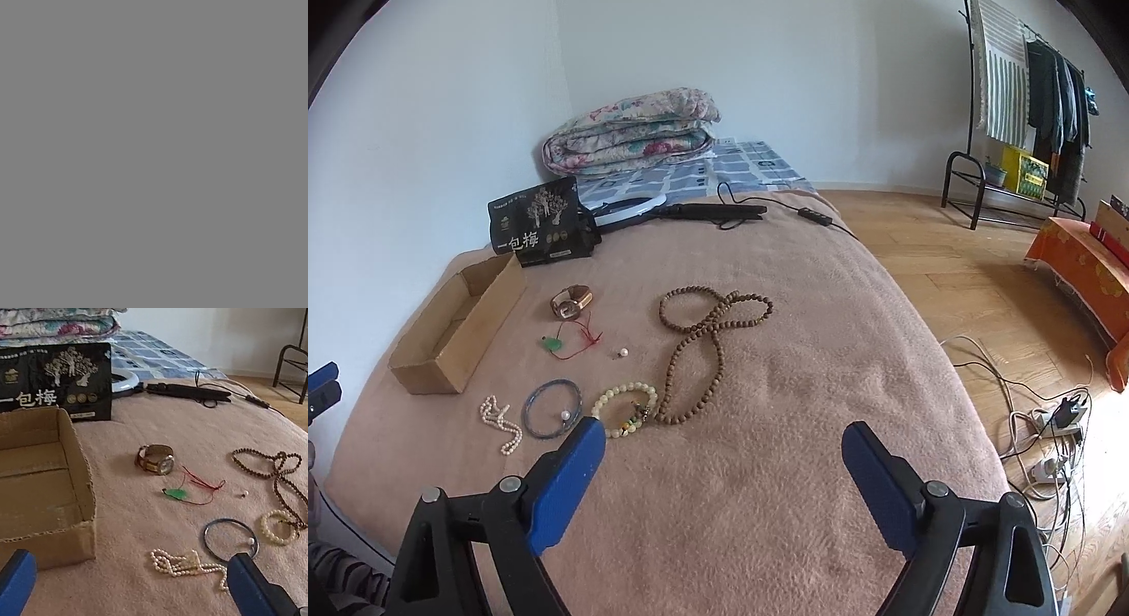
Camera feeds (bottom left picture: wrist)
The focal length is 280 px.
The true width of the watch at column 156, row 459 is 5.8 cm.
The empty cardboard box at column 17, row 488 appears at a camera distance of 36.5 cm.
